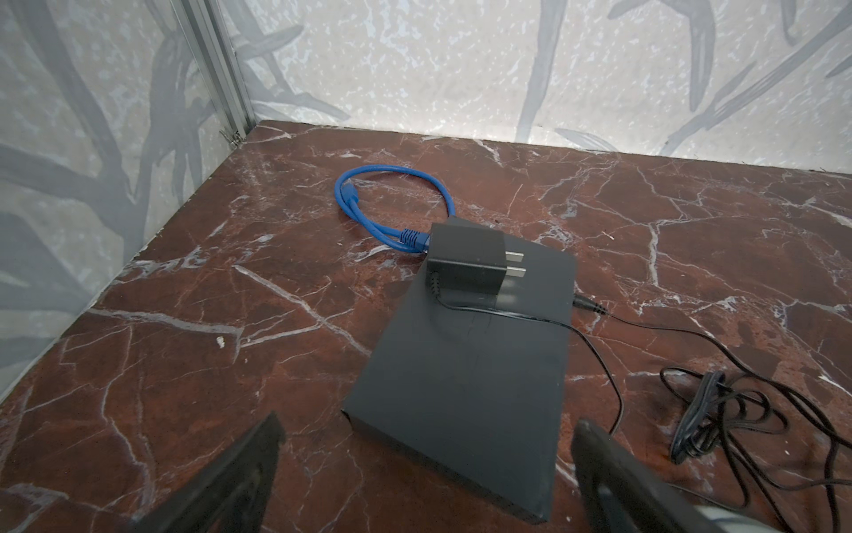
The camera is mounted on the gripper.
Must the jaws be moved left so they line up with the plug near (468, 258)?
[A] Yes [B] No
B
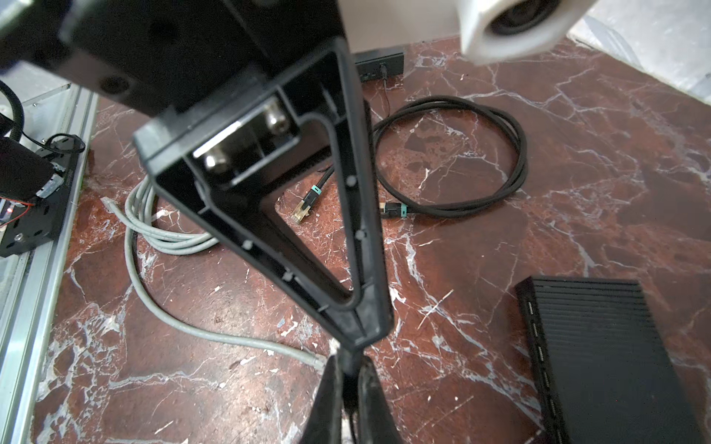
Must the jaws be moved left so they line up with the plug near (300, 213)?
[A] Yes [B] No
A
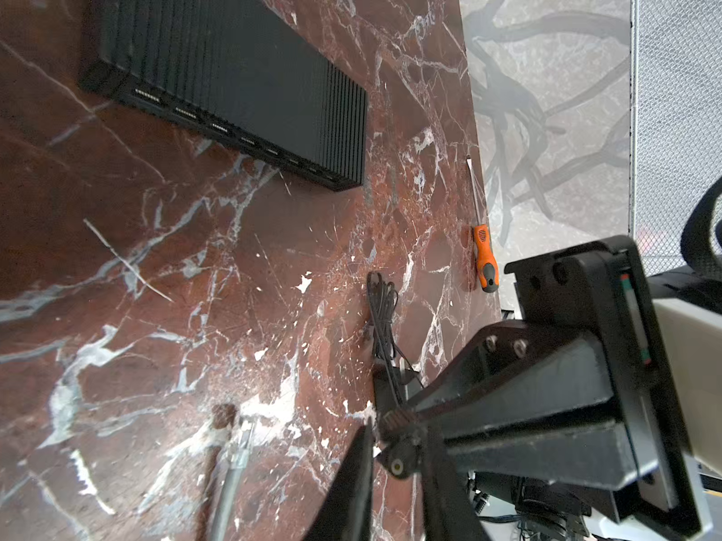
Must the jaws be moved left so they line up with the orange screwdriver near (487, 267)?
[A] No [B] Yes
A
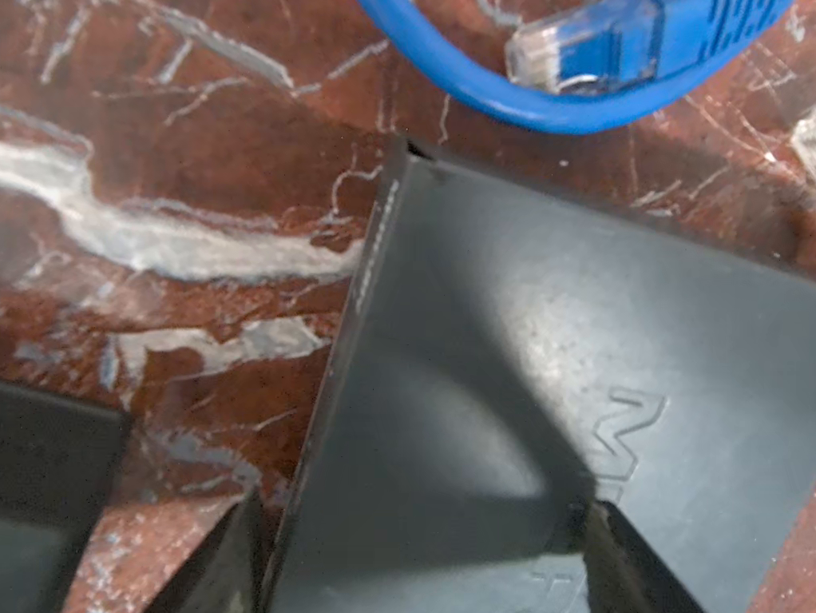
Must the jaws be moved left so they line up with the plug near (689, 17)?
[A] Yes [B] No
B
